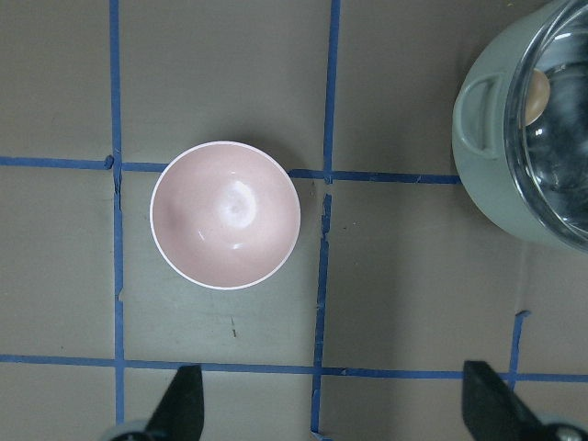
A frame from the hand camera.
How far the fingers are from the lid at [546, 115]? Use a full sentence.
The straight-line distance between the gripper tips and the lid at [546, 115] is 413 mm.
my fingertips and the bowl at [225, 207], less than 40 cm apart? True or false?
True.
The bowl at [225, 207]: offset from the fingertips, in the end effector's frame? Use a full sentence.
The TCP reaches the bowl at [225, 207] after a tool-frame translation of 93 mm to the left, 40 mm up and 330 mm forward.
